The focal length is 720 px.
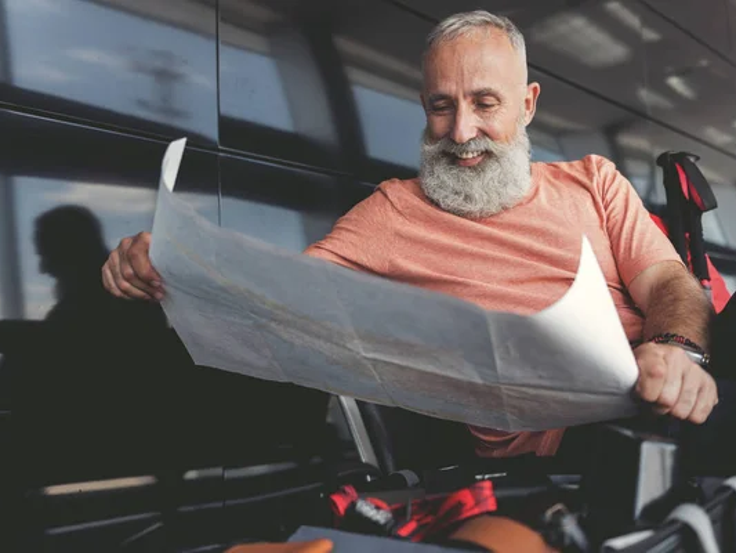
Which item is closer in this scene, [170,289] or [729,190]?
[170,289]

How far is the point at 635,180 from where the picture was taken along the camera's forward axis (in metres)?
3.61

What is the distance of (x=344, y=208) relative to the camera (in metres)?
2.13

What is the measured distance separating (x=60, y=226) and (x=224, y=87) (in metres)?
0.58

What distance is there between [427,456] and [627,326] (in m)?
0.43

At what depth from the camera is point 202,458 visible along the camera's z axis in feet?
5.43

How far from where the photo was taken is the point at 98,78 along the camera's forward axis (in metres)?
1.56

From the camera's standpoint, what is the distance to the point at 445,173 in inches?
57.1

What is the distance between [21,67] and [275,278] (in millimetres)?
1087

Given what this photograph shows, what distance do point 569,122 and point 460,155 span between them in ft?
6.34

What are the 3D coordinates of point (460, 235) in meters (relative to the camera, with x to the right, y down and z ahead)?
(0.18, -0.08, 1.40)

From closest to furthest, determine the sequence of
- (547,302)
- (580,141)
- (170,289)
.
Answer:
(170,289) < (547,302) < (580,141)

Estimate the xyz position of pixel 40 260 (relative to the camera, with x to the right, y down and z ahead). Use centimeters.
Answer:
(-65, -3, 144)

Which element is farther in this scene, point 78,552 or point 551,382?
point 78,552

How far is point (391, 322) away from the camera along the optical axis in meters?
0.65

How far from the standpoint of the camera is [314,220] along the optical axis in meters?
2.04

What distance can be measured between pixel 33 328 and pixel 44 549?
0.42 meters

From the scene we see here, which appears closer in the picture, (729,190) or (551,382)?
(551,382)

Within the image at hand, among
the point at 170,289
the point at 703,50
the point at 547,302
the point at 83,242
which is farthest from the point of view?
the point at 703,50

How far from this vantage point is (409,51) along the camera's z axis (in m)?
2.43

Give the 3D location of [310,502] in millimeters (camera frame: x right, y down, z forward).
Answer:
(-69, 268, 851)

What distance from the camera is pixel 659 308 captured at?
1125 millimetres

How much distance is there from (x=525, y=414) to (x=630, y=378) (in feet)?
0.44
